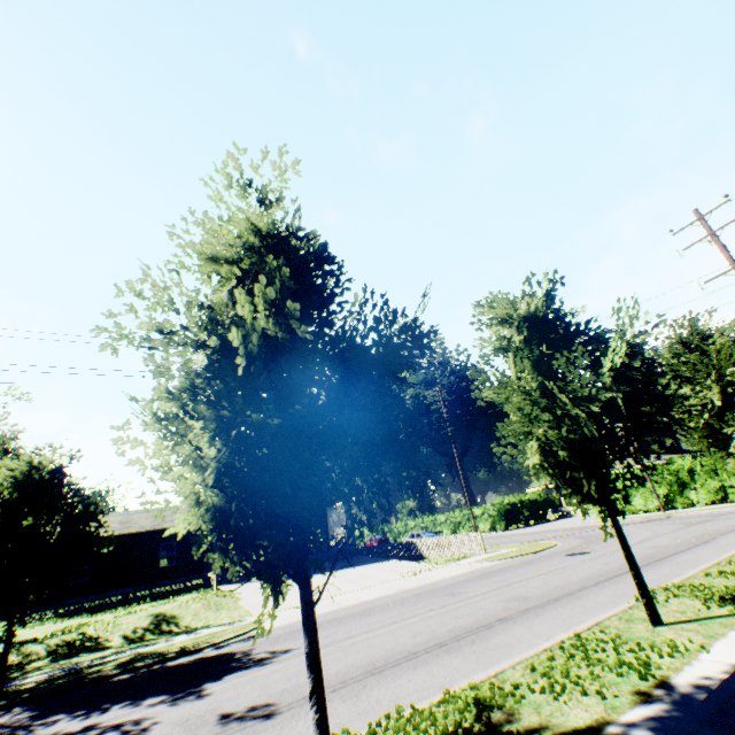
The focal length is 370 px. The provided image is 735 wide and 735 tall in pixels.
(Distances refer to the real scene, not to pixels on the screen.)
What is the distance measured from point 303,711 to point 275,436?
4.98 m

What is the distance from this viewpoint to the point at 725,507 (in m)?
22.1

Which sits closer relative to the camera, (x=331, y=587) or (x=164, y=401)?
(x=164, y=401)

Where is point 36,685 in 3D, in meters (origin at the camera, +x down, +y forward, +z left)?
(8.60, 9.95, 8.97)

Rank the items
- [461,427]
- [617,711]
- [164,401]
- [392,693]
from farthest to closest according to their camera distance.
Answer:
1. [461,427]
2. [392,693]
3. [617,711]
4. [164,401]

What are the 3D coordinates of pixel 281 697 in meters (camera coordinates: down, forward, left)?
(5.71, 6.36, 1.48)

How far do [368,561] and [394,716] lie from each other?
2116cm

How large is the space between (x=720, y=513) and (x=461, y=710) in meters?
24.3

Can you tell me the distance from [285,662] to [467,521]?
1539 inches

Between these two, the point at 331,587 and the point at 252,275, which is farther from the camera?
the point at 331,587

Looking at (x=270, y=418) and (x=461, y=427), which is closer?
(x=270, y=418)

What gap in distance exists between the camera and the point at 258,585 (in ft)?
70.0

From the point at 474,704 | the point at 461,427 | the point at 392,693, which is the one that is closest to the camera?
the point at 474,704

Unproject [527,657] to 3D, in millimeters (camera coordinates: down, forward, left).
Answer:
(4623, 5859, -2554)

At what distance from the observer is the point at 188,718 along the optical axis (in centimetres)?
620

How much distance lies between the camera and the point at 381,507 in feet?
14.9

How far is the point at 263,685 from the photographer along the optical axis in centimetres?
710

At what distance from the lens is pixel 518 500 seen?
42562 millimetres

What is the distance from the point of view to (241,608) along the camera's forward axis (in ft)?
55.9

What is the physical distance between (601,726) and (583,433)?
4.42m

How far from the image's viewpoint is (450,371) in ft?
240

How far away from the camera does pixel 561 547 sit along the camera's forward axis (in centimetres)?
1862

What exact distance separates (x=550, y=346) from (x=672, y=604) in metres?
5.42
